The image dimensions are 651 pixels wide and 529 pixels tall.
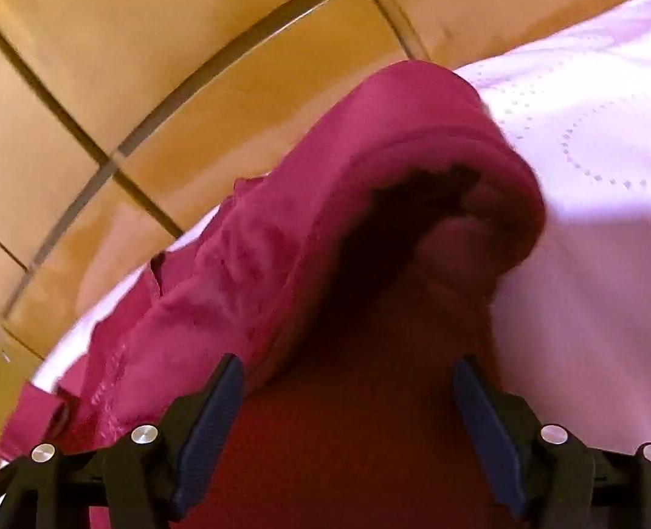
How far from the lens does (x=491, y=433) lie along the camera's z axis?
7.8 centimetres

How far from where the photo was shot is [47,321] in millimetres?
716

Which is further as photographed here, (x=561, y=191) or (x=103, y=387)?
(x=103, y=387)

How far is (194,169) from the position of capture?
46.0 centimetres

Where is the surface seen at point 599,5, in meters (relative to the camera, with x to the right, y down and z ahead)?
(0.298, -0.293, 0.259)

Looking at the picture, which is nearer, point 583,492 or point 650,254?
point 583,492

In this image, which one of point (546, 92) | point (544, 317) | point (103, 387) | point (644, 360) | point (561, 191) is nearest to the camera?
point (644, 360)

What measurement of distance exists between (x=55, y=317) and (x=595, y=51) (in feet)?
3.306

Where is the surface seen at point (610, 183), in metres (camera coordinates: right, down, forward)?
(0.130, -0.038, 0.134)

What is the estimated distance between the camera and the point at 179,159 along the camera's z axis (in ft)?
1.472

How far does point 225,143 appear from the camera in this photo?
43.4cm

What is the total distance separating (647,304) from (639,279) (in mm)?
12

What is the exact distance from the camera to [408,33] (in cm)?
33.1

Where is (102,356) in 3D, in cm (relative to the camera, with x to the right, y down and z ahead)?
(-24.4, 9.8, 35.1)

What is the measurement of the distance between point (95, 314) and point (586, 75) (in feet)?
2.102

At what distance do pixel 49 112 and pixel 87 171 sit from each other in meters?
0.109

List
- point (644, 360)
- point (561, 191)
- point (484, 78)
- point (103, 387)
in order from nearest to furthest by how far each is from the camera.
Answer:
point (644, 360), point (561, 191), point (484, 78), point (103, 387)

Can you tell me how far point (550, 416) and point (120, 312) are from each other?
1.391 feet

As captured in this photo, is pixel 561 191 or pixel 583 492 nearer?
pixel 583 492

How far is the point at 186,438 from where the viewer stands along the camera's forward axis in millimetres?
75

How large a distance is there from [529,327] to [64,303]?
2.729ft

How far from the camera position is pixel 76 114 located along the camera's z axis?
1.293 feet

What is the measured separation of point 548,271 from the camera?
133 millimetres
